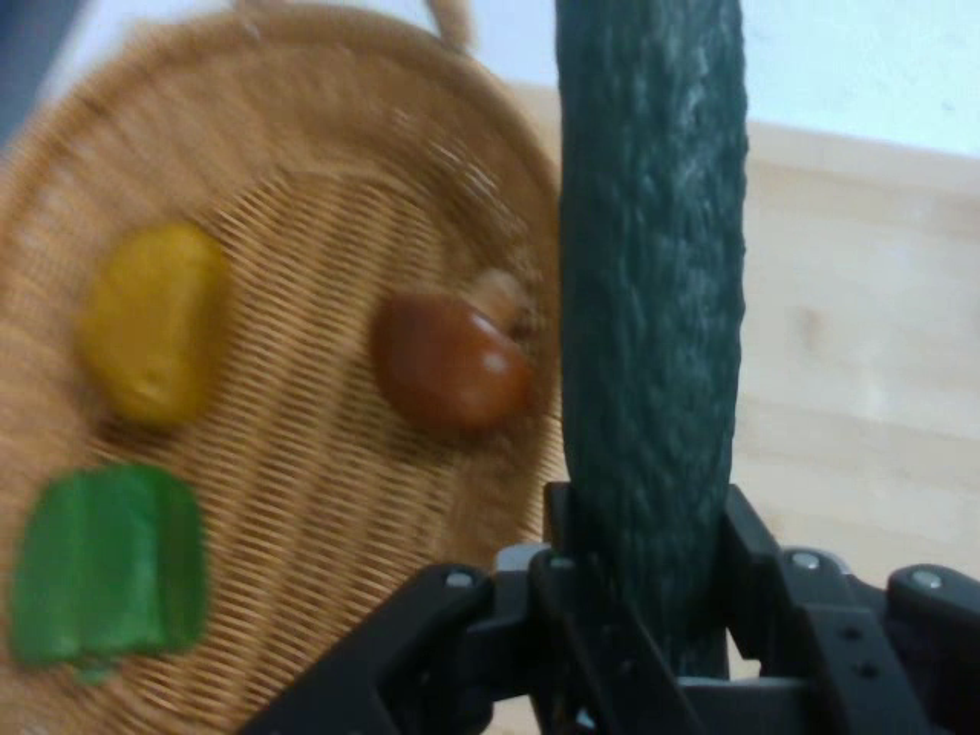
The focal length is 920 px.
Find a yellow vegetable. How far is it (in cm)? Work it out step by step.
Position in the image: (152, 320)
Edges: (153, 227), (153, 427)
Apparent size = 427 - 227 = 200 px
Actual size ≈ 8.8 cm
Depth = focal length · actual size / apparent size = 920 · 8.8 / 200 = 40.5 cm
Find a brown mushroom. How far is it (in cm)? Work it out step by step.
Position in the image: (450, 359)
Edges: (373, 364), (522, 347)
Apparent size = √((522 - 373)² + (364 - 347)²) = 150 px
Actual size ≈ 6.4 cm
Depth = focal length · actual size / apparent size = 920 · 6.4 / 150 = 39.3 cm
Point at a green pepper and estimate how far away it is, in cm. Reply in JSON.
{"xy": [106, 564], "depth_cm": 36.6}
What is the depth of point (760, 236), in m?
0.449
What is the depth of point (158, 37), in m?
0.408
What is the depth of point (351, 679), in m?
0.108
